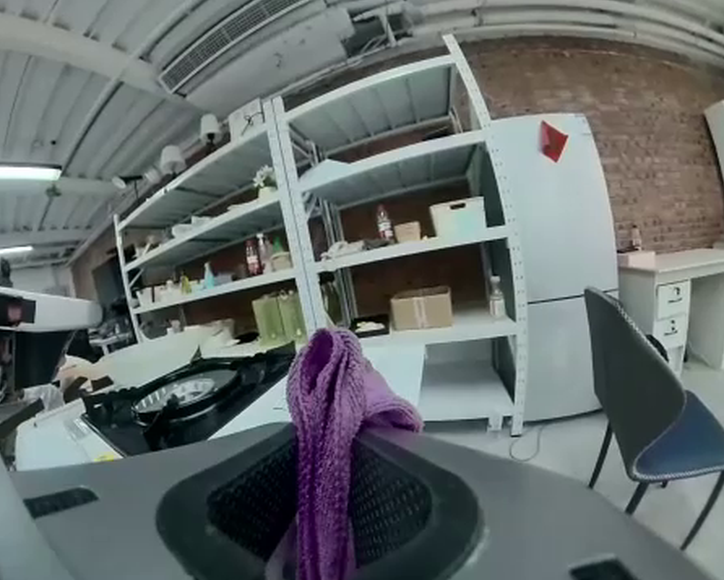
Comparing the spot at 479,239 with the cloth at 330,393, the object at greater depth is the spot at 479,239.
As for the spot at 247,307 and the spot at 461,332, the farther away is the spot at 247,307.
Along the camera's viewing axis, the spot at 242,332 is 2.2 m out.
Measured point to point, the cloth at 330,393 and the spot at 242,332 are 2.4 m apart.
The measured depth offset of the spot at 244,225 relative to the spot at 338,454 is 1.5 m.
